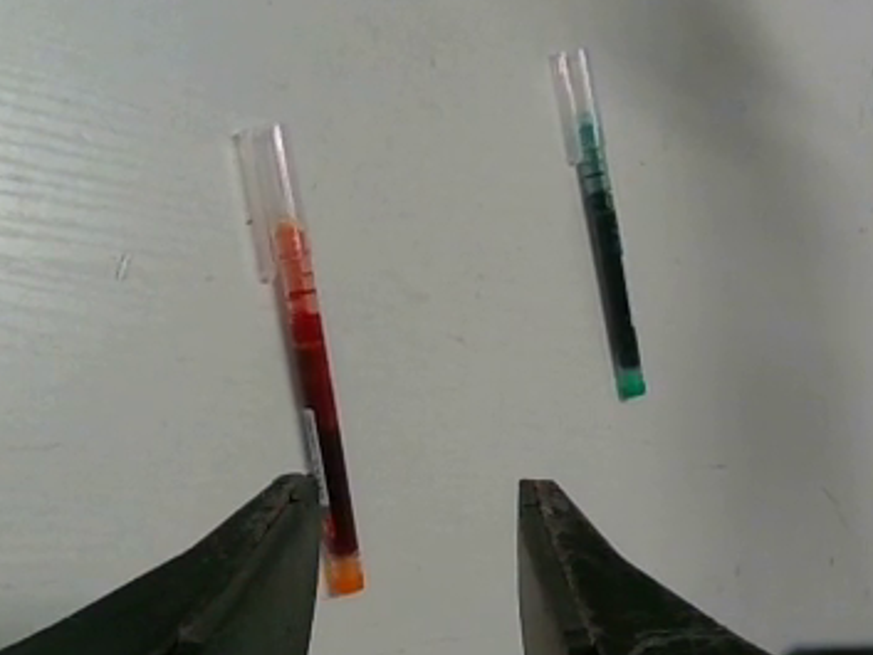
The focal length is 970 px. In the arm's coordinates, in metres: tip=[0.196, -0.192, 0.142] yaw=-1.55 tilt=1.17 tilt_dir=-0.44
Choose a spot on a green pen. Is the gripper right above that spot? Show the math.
Green pen: pixel (602, 260)
Where the gripper would land: (48, 488)
Offset right in the picture ~ 0.218 m
Offset up in the picture ~ 0.090 m
Picture right, in the arm's axes = (cos(yaw), sin(yaw)) = (cos(-1.55), sin(-1.55)) = (0.021, -1.000)
Picture up, in the arm's axes = (-sin(yaw), cos(yaw)) = (1.000, 0.021)
Move = offset right * picture right + offset up * picture up = 0.218 * (0.021, -1.000) + 0.090 * (1.000, 0.021) = (0.095, -0.216) m
Target = tip + move = (0.196, -0.192) + (0.095, -0.216) = (0.291, -0.408) m
Length of the move = sqrt(0.095**2 + (-0.216)**2) = 0.236 m
Lined up (within 0.02 m)? 0.236 >= 0.02, so no
